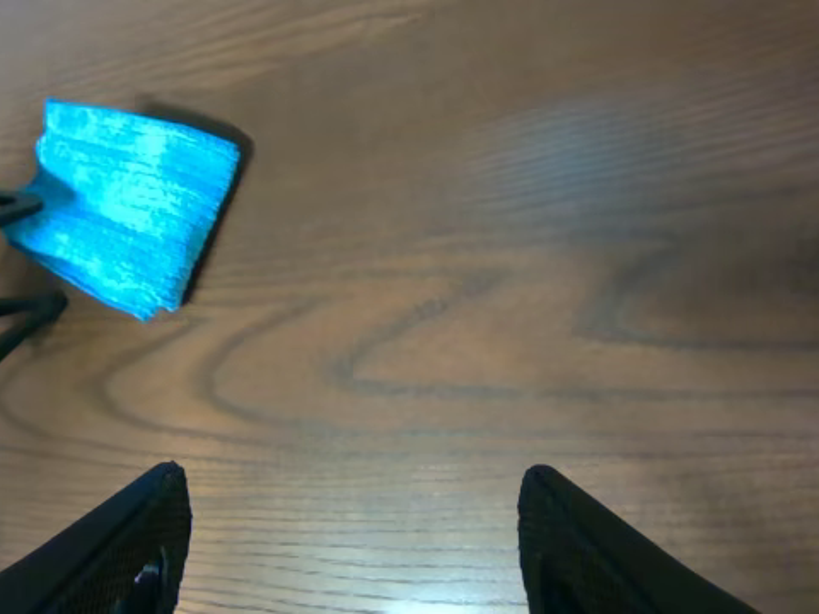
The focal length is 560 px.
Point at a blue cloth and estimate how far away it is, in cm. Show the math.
Position in the image: (132, 185)
Edge pixels: (89, 293), (147, 118)
Size in the image = √((147 − 89)² + (293 − 118)²) = 184 px
Physical size ≈ 12.3 cm
Depth = focal length × physical size / size in the image = 560 × 12.3 / 184 = 37.4 cm
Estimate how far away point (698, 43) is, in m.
0.277
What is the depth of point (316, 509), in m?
0.303
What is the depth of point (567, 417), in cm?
26.2
